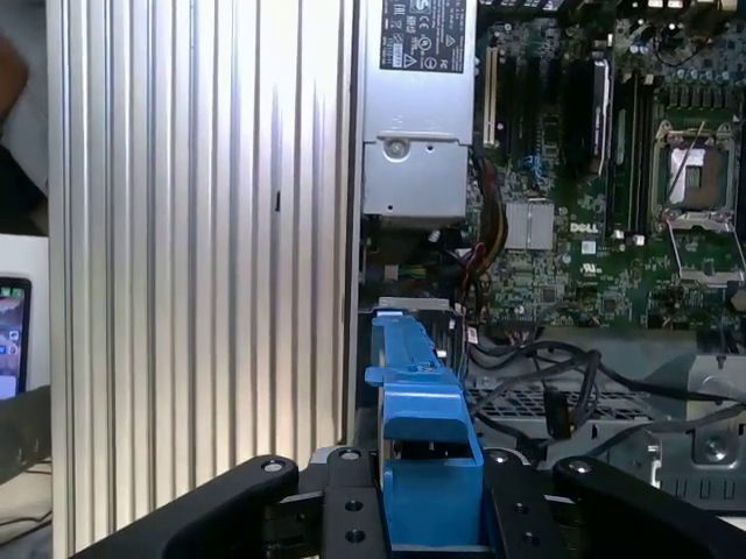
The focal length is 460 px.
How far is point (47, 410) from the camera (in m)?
0.520
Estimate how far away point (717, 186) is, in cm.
43.1
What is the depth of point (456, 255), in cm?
37.4
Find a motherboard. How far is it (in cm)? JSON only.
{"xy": [610, 179], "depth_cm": 43.0}
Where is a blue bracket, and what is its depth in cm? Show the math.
Pixel: (431, 494)
Edge pixels: (381, 435), (471, 422)
Apparent size = sqrt((471 - 381)**2 + (435 - 422)**2) = 91 px
Physical size ~ 2.1 cm
Depth = focal length * physical size / apparent size = 460 * 2.1 / 91 = 10.6 cm
